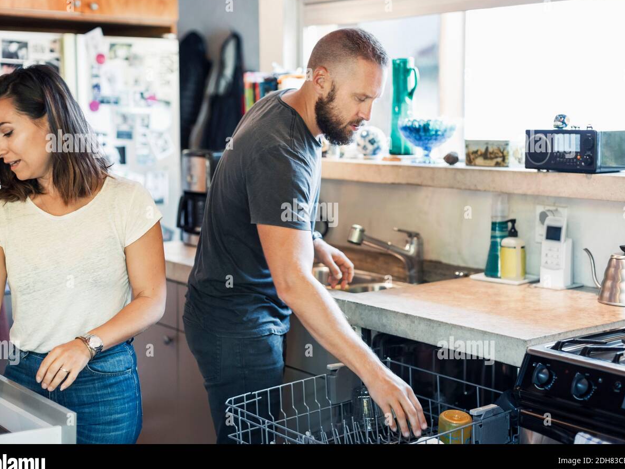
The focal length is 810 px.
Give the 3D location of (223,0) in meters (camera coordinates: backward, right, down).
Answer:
(-3.73, -0.41, -1.07)

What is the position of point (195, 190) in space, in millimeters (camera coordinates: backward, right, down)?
(-3401, -489, -186)

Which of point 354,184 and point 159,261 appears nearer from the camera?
point 159,261

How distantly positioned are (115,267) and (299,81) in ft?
5.01

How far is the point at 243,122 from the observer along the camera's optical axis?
7.04 ft

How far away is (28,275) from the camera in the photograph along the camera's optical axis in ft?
5.77

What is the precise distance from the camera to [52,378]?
1.54 metres

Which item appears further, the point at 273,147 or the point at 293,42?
the point at 293,42

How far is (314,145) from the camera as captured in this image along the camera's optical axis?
199 centimetres

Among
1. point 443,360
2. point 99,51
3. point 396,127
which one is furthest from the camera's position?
point 99,51

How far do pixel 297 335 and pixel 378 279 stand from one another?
50 cm

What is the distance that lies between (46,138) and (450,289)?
1.31 m

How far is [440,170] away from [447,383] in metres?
0.70

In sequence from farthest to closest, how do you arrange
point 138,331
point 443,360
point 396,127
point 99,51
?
point 99,51 → point 396,127 → point 443,360 → point 138,331

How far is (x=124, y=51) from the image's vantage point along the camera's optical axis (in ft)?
11.9

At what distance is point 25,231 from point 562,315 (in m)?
1.34

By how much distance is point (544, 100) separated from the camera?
273cm

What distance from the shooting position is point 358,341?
1640 mm

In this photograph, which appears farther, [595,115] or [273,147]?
[595,115]

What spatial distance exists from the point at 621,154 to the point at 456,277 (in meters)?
0.71

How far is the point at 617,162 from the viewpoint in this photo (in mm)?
2316

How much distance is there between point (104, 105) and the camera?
3.61 metres

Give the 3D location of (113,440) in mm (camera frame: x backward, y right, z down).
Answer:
(-1758, -433, 446)
